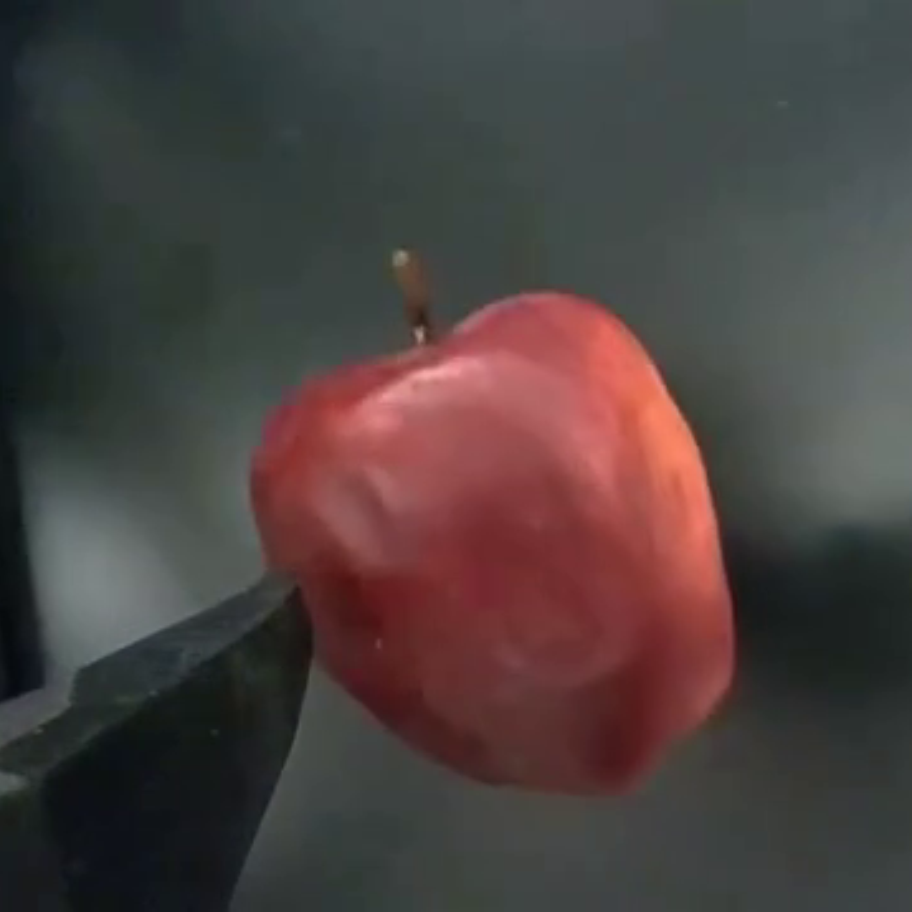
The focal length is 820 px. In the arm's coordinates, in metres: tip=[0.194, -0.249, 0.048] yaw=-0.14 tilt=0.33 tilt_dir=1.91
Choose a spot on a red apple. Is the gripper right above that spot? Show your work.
Red apple: at (492, 548)
Spot straight below the gripper: (628, 603)
Gap right in the picture ~ -0.018 m
Gap up in the picture ~ 0.007 m
Picture right, in the arm's axes = (cos(yaw), sin(yaw)) = (cos(-0.14), sin(-0.14)) = (0.990, -0.140)
Picture up, in the arm's axes = (-sin(yaw), cos(yaw)) = (0.140, 0.990)
Move = gap right * picture right + gap up * picture up = -0.018 * (0.990, -0.140) + 0.007 * (0.140, 0.990) = (-0.017, 0.009) m
New position = tip + move = (0.194, -0.249) + (-0.017, 0.009) = (0.177, -0.240) m
Length of the move = sqrt((-0.017)**2 + 0.009**2) = 0.019 m
Lined up (within 0.02 m)? 0.019 < 0.02, so yes
